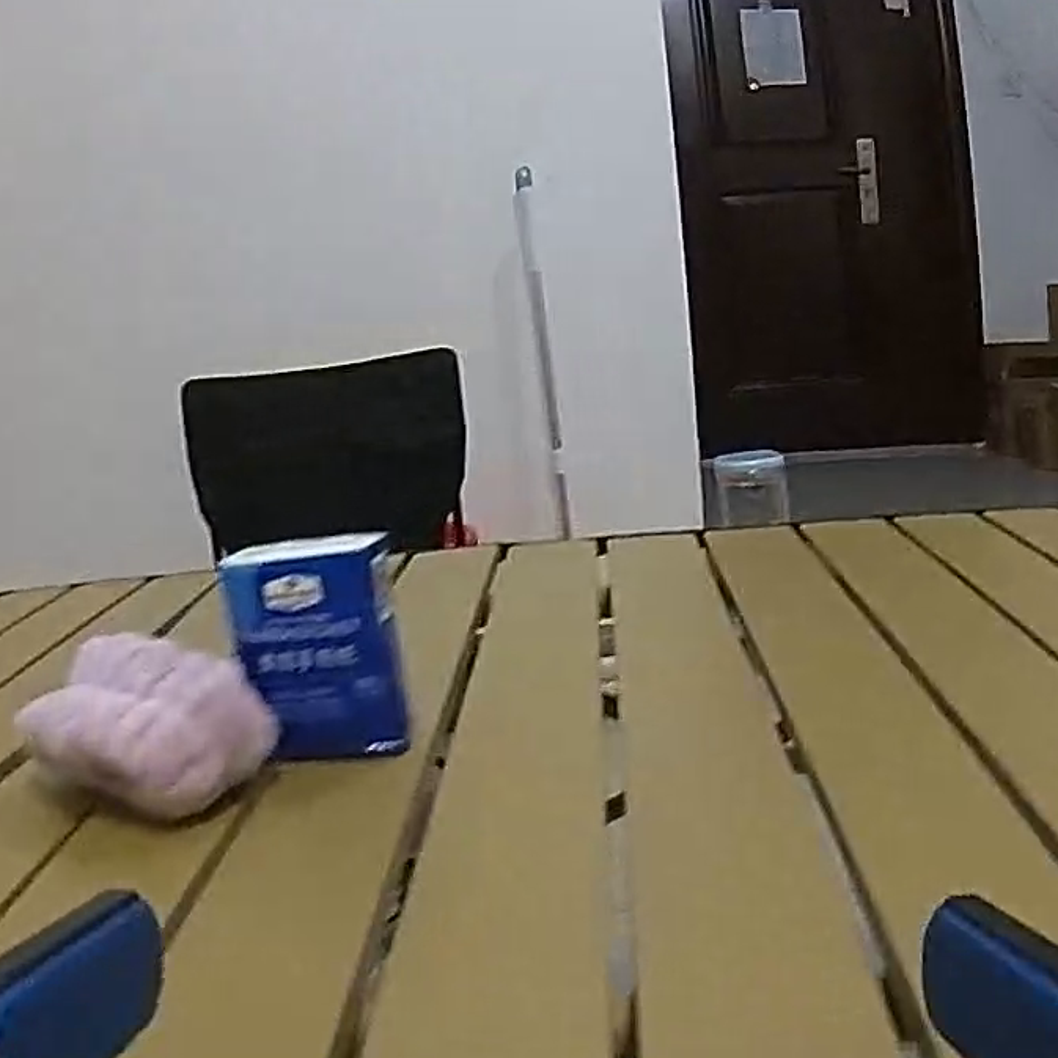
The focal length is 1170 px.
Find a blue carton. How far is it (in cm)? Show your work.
Location: (316, 651)
Edges: (300, 539), (328, 759)
Size in the image = sqrt((328 - 300)^2 + (759 - 539)^2) = 222 px
Physical size ≈ 7.7 cm
Distance = focal length * physical size / size in the image = 1170 * 7.7 / 222 = 40.6 cm
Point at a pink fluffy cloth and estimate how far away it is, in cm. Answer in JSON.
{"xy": [154, 722], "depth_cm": 35.0}
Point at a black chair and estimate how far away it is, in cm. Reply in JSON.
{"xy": [327, 455], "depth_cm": 143.2}
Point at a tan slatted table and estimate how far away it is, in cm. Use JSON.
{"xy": [1016, 722], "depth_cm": 37.7}
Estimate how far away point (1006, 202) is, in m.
3.873
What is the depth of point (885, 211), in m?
3.915
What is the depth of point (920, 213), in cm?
390.4
